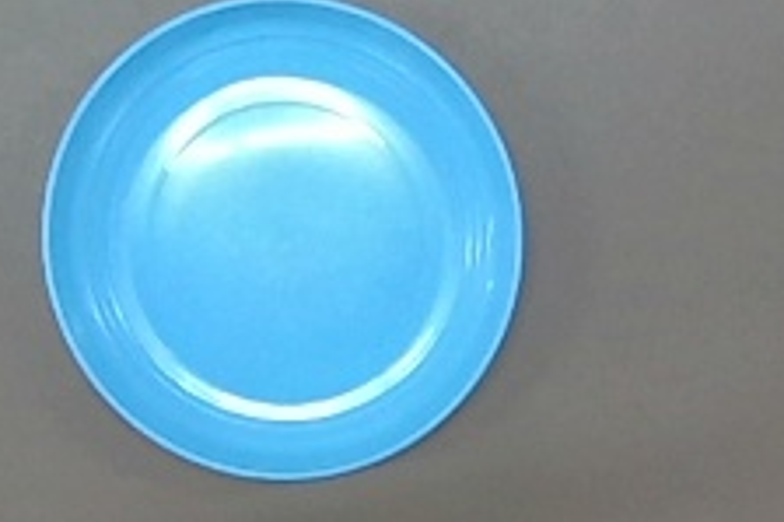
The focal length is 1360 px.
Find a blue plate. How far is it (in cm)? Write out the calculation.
Pixel: (288, 243)
Edge pixels: (43, 239), (523, 239)
Apparent size = 523 - 43 = 480 px
Actual size ~ 19.9 cm
Distance from the camera = focal length * actual size / apparent size = 1360 * 19.9 / 480 = 56.4 cm
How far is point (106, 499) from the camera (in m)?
0.601
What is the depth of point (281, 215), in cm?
57.7
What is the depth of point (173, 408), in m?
0.584
